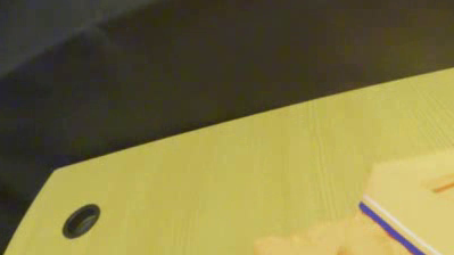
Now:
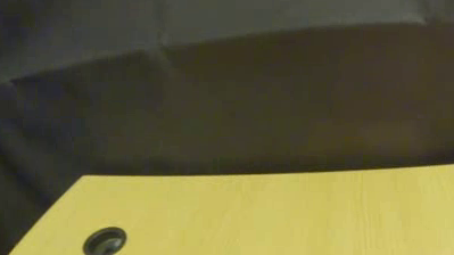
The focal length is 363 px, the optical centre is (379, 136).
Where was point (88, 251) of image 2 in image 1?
[68, 233]
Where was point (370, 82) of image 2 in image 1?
[302, 15]
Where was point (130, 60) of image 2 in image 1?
[73, 44]
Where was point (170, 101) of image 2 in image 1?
[117, 74]
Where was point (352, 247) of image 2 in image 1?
[310, 169]
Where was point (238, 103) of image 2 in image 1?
[180, 60]
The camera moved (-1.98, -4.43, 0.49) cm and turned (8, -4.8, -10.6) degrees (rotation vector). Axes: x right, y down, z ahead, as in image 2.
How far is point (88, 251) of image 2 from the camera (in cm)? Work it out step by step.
Same point in image 1: (68, 233)
Lens distortion: too large to triangulate
Estimated depth ≈ 28.6 cm
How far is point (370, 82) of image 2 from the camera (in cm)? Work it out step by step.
Same point in image 1: (302, 15)
Lens distortion: too large to triangulate
Estimated depth ≈ 42.1 cm
